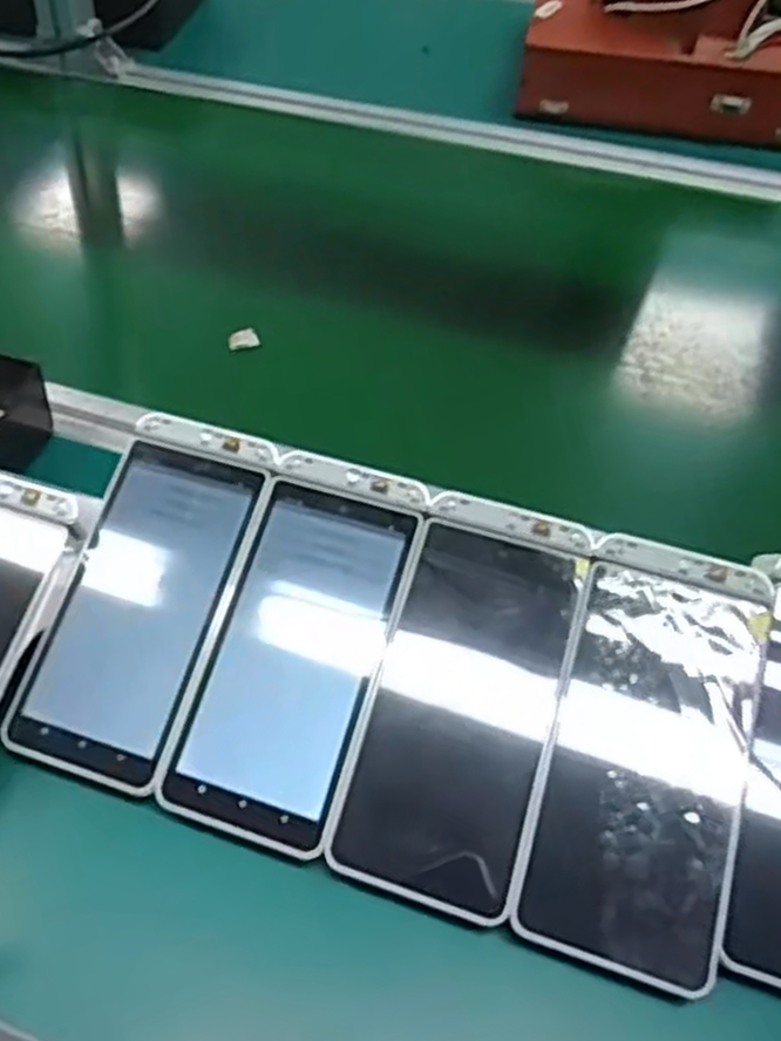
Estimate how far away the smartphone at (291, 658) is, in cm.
43.5
